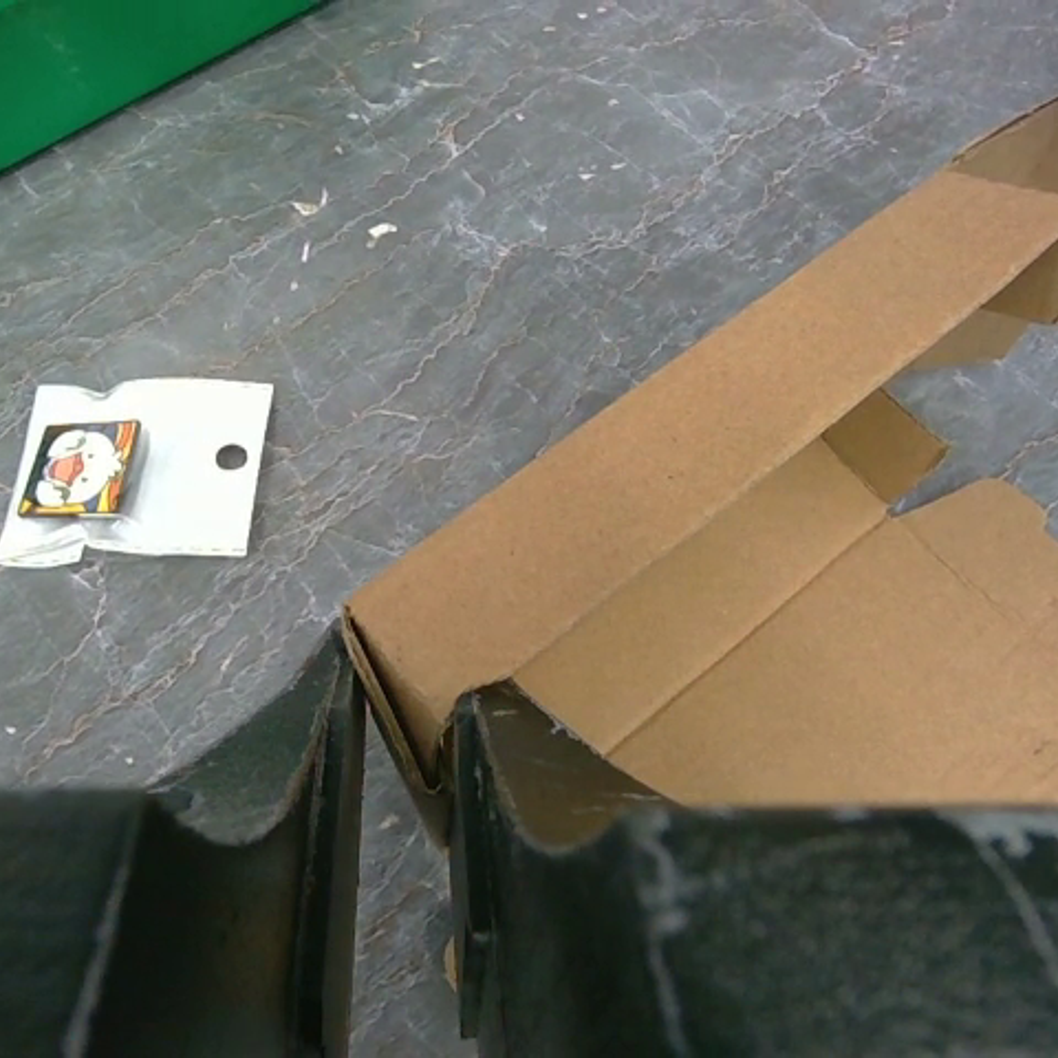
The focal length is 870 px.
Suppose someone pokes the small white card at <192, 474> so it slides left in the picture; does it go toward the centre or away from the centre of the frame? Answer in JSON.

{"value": "away from the centre"}

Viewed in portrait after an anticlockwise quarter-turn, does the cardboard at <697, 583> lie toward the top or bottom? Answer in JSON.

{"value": "top"}

